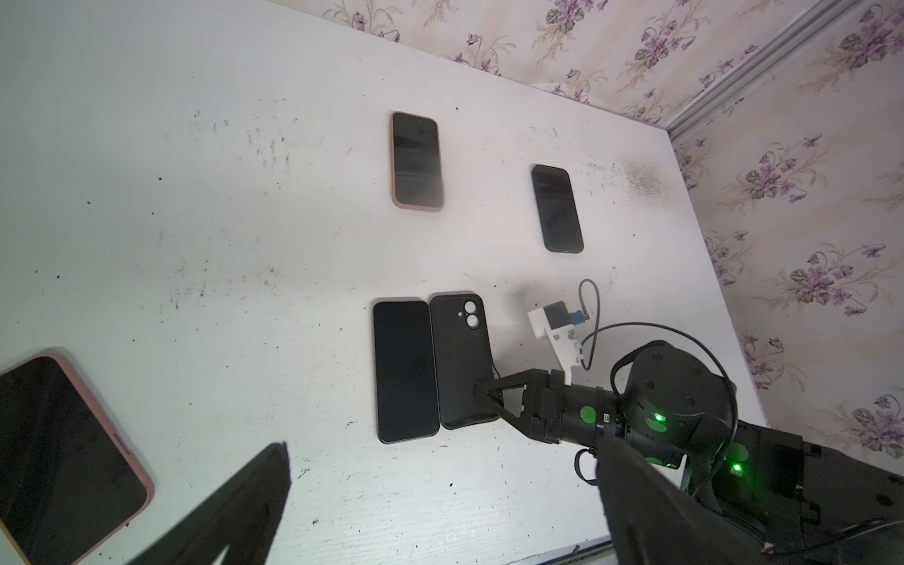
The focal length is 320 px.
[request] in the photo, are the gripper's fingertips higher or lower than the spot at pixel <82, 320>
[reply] Lower.
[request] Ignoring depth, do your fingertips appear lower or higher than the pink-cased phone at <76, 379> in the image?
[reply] Lower.
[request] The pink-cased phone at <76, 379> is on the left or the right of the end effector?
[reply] Left.
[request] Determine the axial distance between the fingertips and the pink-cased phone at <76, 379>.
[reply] 14.8 centimeters.
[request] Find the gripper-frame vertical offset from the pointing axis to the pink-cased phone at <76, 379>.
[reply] 10.6 centimeters down.
